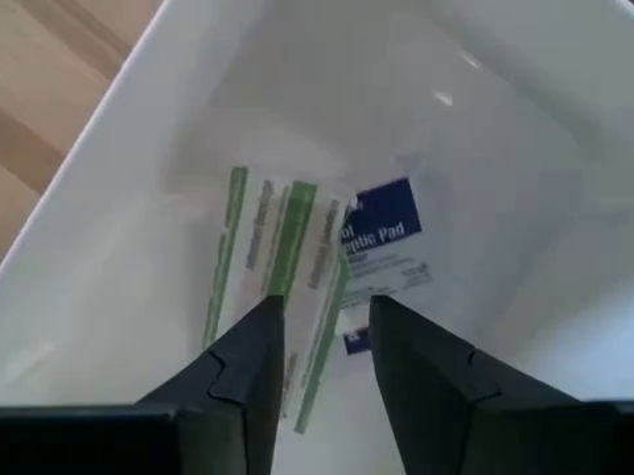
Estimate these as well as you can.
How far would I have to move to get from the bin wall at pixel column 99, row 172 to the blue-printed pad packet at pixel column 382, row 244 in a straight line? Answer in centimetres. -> 9.3 cm
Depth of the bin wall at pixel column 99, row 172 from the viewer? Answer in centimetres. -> 13.2 cm
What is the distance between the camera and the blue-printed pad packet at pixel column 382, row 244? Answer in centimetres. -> 14.1 cm
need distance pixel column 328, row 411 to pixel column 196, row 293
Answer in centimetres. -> 6.2 cm
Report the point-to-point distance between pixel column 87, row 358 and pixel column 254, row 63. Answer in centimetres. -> 11.2 cm
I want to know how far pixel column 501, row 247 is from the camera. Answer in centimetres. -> 14.2 cm
